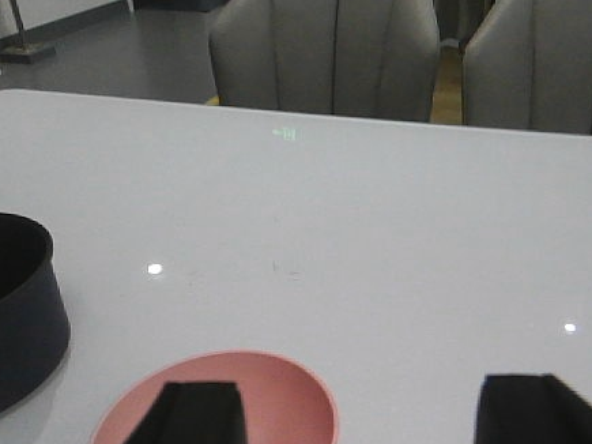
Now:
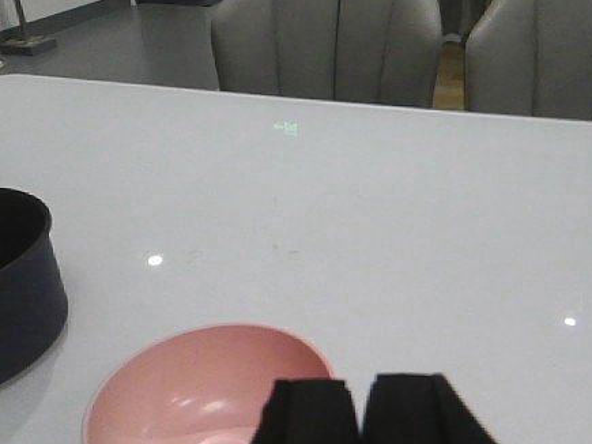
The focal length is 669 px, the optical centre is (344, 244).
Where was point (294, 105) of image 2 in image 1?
[293, 119]
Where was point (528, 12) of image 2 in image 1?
[525, 23]
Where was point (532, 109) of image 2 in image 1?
[530, 119]
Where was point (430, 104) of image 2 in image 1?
[429, 117]
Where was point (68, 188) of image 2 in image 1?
[68, 207]
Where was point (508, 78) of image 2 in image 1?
[506, 88]
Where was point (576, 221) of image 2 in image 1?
[575, 238]
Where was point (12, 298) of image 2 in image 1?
[14, 327]
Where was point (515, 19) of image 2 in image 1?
[512, 30]
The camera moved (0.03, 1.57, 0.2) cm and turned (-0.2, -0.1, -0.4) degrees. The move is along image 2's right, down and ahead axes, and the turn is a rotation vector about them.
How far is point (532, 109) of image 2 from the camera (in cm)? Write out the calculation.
Same point in image 1: (530, 119)
Lens distortion: small
Without the rotation = (530, 119) rotated by (0.2, 0.1, 0.4) degrees = (532, 118)
Shift in y = 118 - 109 = 9 px, too small to triangulate
Estimated depth ~ 127.4 cm
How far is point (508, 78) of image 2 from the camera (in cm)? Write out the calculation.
Same point in image 1: (506, 88)
Lens distortion: small
Without the rotation = (506, 88) rotated by (0.2, 0.1, 0.4) degrees = (508, 87)
Shift in y = 87 - 78 = 9 px, too small to triangulate
Estimated depth ~ 122.6 cm
